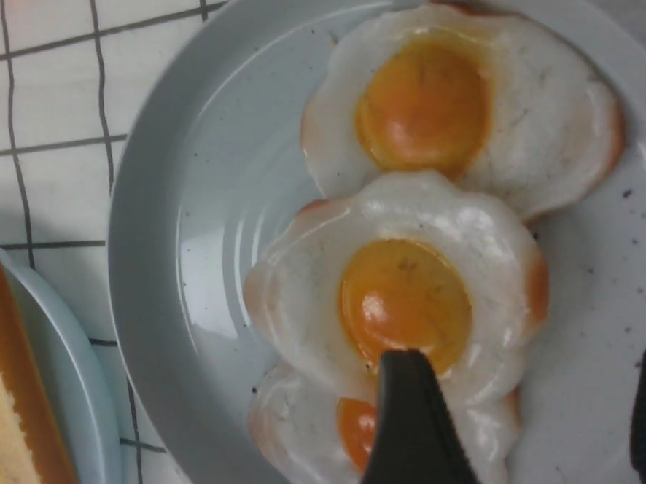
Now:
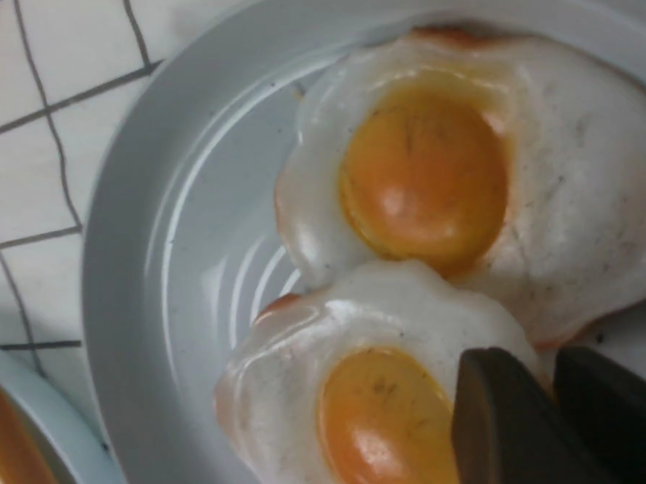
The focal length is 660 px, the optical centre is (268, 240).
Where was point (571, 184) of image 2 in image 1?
[529, 116]
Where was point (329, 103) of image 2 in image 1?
[359, 47]
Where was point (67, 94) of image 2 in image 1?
[120, 22]
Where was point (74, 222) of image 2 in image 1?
[102, 133]
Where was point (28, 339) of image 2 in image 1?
[27, 239]
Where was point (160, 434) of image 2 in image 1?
[154, 318]
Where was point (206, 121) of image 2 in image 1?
[253, 52]
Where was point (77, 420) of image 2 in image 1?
[68, 312]
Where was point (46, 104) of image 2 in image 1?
[97, 29]
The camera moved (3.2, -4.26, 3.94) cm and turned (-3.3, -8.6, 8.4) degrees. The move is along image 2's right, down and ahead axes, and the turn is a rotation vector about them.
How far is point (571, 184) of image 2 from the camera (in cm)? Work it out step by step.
In image 1: (529, 116)
Lens distortion: small
Corrected for the turn = (529, 116) rotated by (3.3, 8.6, -8.4) degrees = (630, 17)
Parallax in y = 17 - 184 = -167 px
Pixels from centre = 17 - 240 = -223 px
Depth = (focal length * move down - pixels from centre * move ahead) / parallax = (660 * (-4.26) - (-223) * 3.94) / (-167) = (-2811.6 - (-878.62)) / (-167) = -1932.98 / (-167) = 11.6 cm
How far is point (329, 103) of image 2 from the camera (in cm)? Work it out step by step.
In image 1: (359, 47)
Lens distortion: small
Corrected for the turn = (359, 47) rotated by (3.3, 8.6, -8.4) degrees = (431, -21)
Parallax in y = -21 - 103 = -124 px
Pixels from centre = -21 - 240 = -261 px
Depth = (focal length * move down - pixels from centre * move ahead) / parallax = (660 * (-4.26) - (-261) * 3.94) / (-124) = (-2811.6 - (-1028.34)) / (-124) = -1783.26 / (-124) = 14.4 cm
